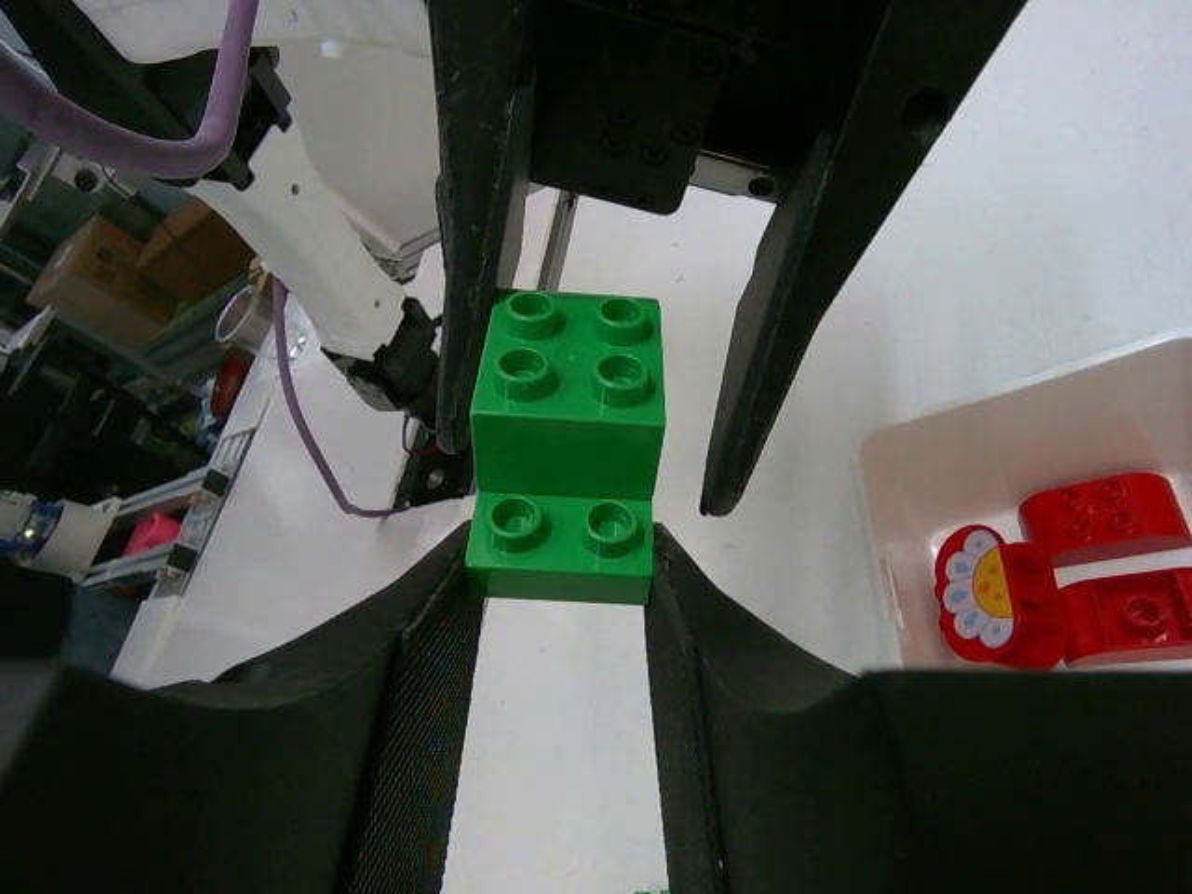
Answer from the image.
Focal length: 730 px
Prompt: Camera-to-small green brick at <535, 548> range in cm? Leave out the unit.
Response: 12.3

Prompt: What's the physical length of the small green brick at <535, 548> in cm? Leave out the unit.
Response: 3.1

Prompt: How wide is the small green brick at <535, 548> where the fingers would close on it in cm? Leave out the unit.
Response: 1.8

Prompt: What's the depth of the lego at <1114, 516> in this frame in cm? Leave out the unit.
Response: 32.2

